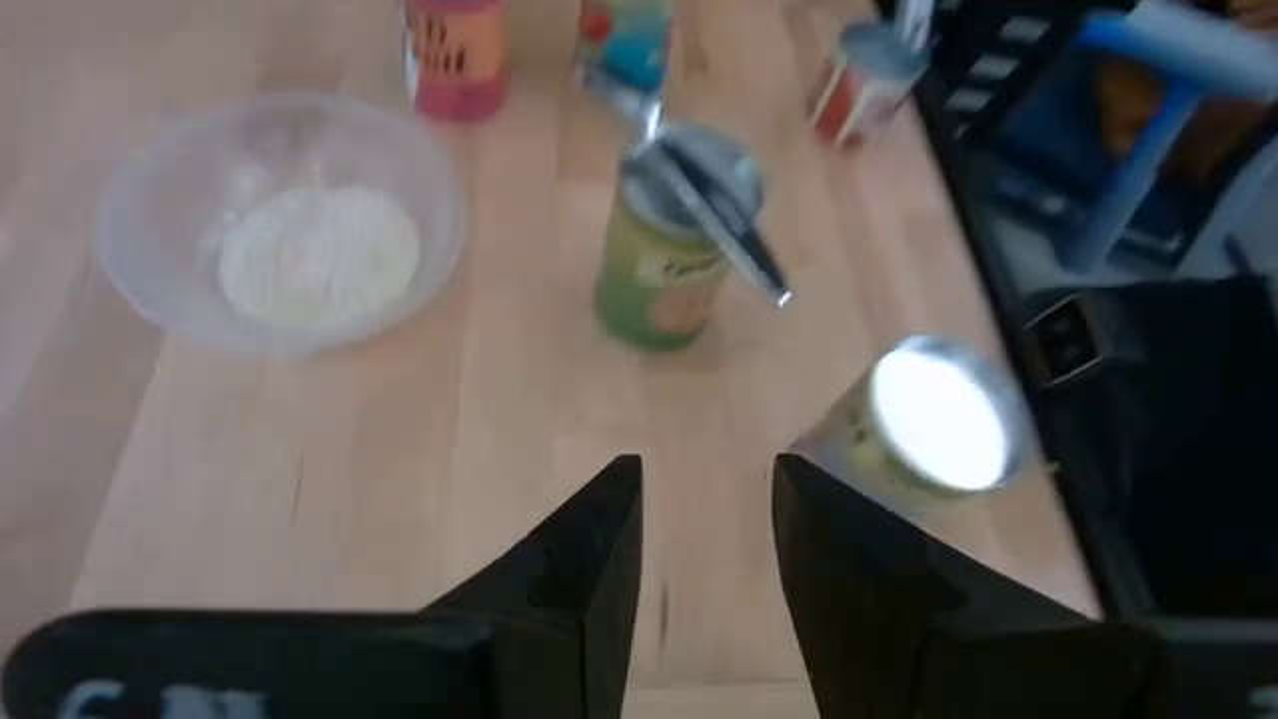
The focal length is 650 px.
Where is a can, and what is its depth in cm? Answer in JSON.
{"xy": [921, 438], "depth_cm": 24.8}
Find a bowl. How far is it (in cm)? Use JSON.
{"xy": [312, 140], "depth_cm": 34.6}
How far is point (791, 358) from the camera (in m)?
0.373
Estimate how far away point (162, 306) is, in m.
0.277
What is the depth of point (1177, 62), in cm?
74.0
